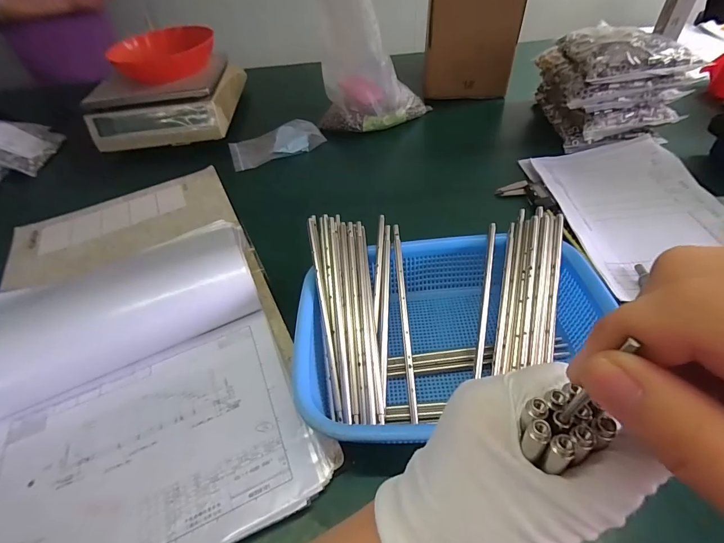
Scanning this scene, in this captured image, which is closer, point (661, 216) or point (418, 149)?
point (661, 216)

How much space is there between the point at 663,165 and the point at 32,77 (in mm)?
1609

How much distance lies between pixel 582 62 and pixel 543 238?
1.239 feet

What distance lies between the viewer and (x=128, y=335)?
0.391 m

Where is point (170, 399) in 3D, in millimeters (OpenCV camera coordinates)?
(-194, 130, 370)

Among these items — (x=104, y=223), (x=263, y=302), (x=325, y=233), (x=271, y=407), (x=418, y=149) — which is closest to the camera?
(x=271, y=407)

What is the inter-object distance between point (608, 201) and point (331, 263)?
16.51 inches

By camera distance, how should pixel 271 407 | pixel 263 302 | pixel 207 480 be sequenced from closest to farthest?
pixel 207 480 → pixel 271 407 → pixel 263 302

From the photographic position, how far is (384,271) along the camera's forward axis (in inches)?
15.51

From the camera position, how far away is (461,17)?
674 mm

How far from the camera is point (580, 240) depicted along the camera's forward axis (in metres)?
0.475

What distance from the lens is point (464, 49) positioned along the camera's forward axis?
0.712 meters

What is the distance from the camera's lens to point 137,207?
622mm

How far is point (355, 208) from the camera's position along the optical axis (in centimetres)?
73.9

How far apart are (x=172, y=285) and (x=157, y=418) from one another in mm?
152

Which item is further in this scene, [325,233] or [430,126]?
[430,126]

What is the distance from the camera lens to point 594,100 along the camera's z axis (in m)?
0.560

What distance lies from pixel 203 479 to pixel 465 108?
78.7 centimetres

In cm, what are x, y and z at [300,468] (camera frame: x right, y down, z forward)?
(-5.3, 17.2, 31.7)

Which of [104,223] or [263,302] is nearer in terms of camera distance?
[263,302]

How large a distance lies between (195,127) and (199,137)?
2.2cm

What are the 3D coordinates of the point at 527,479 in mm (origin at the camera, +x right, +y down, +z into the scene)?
(61, 76, 134)

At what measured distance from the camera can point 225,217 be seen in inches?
22.73
